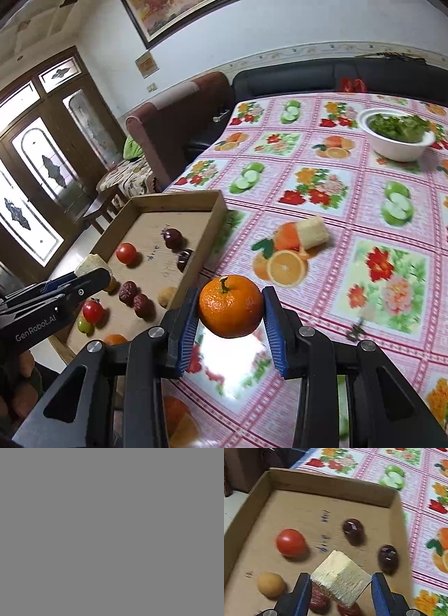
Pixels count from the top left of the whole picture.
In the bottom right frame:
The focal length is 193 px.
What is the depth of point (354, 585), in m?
0.106
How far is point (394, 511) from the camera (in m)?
0.272
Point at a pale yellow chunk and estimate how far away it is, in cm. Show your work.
Position in the image: (341, 577)
Edge pixels: (321, 564), (360, 595)
Size in the image = √((360 − 321)² + (595 − 564)²) = 50 px
Physical size ≈ 3.0 cm
Distance from the camera = focal length × physical size ÷ size in the image = 193 × 3.0 ÷ 50 = 11.6 cm
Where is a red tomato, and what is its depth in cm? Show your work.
Position in the image: (290, 543)
Edge pixels: (282, 530), (300, 557)
Size in the image = √((300 − 282)² + (557 − 530)²) = 32 px
Physical size ≈ 3.6 cm
Distance from the camera = focal length × physical size ÷ size in the image = 193 × 3.6 ÷ 32 = 21.7 cm
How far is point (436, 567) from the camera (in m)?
0.240
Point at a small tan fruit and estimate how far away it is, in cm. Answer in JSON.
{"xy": [271, 585], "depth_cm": 17.8}
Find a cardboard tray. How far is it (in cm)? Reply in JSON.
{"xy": [332, 483], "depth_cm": 28.3}
